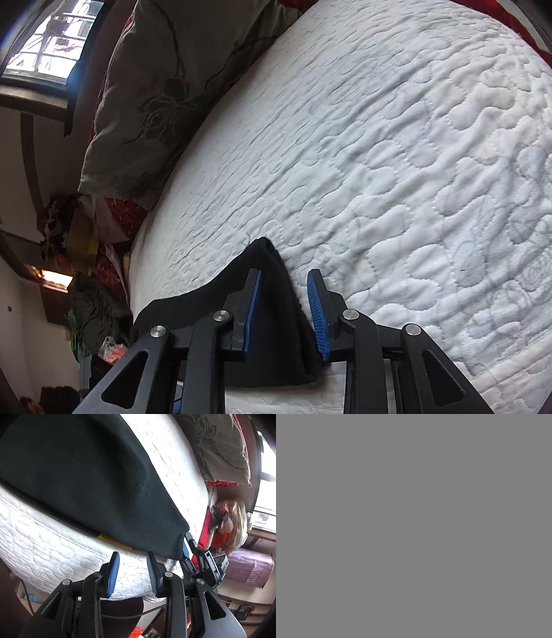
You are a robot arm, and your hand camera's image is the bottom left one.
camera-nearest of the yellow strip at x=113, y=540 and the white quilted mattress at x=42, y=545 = white quilted mattress
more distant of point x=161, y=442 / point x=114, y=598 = point x=114, y=598
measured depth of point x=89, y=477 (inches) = 4
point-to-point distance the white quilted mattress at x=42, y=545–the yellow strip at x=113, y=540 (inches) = 4
